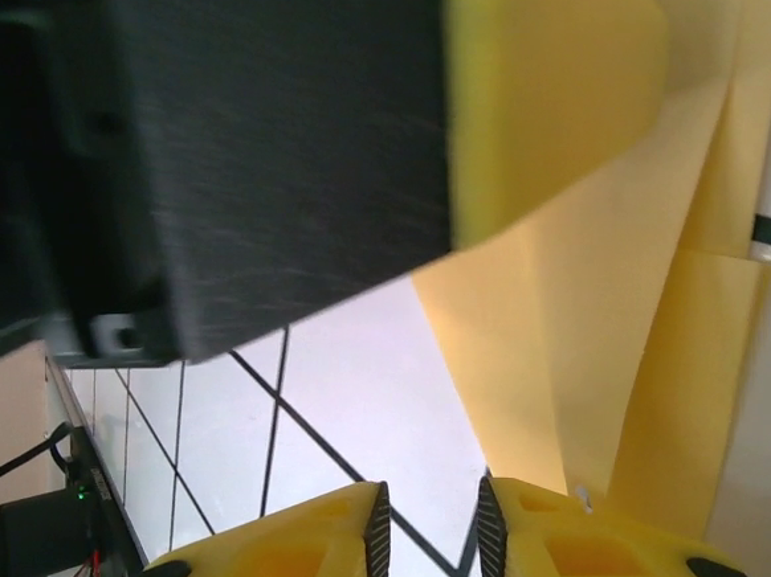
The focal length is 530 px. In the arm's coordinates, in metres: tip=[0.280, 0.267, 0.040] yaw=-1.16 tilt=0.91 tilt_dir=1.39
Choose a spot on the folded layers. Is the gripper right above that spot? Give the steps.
Folded layers: pixel (623, 322)
Spot straight below the gripper: (535, 469)
Error right in the picture: about 0.020 m
Error up in the picture: about 0.032 m
Picture right, in the arm's axes = (cos(yaw), sin(yaw)) = (cos(-1.16), sin(-1.16)) = (0.399, -0.917)
Picture up, in the arm's axes = (-sin(yaw), cos(yaw)) = (0.917, 0.399)
Move = error right * picture right + error up * picture up = 0.020 * (0.399, -0.917) + 0.032 * (0.917, 0.399) = (0.037, -0.006) m
Target = tip + move = (0.280, 0.267) + (0.037, -0.006) = (0.317, 0.261) m
Distance to move = sqrt(0.037^2 + (-0.006)^2) = 0.037 m
Lined up (within 0.02 m)? 0.037 >= 0.02, so no
